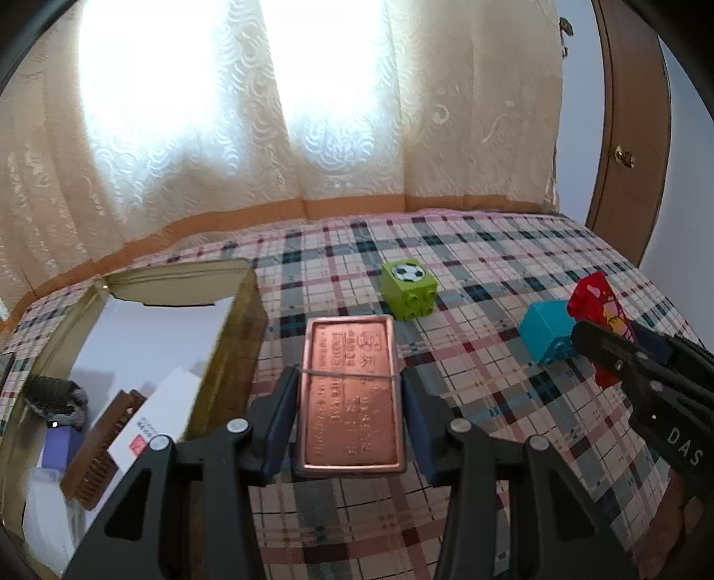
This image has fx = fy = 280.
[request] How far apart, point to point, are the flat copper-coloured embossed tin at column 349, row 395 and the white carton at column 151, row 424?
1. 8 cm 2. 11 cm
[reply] 2
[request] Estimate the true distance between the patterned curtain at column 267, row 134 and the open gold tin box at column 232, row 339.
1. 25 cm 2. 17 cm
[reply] 1
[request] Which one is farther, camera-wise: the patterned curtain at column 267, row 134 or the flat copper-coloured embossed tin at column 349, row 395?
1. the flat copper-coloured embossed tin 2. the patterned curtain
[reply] 2
